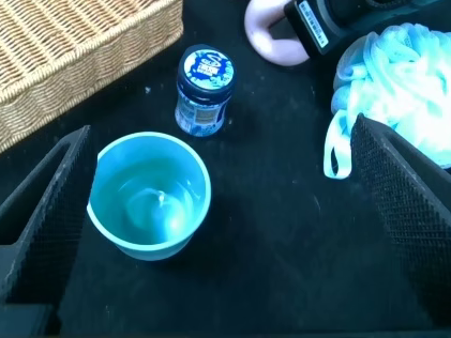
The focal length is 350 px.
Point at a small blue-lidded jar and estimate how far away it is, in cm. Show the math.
Pixel: (206, 80)
Edge pixels: (177, 86), (230, 95)
Size in pixels = √((230 − 177)² + (95 − 86)²) = 54 px
Physical size ≈ 4.4 cm
Depth = focal length × physical size ÷ size in pixels = 350 × 4.4 ÷ 54 = 28.5 cm
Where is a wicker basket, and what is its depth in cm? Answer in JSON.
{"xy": [1, 32], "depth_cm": 36.5}
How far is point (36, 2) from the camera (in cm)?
38.7
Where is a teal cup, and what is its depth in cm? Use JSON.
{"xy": [151, 193], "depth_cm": 30.4}
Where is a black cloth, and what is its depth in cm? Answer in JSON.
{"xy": [301, 274], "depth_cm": 29.3}
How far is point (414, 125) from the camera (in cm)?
28.5
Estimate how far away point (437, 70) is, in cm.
28.7
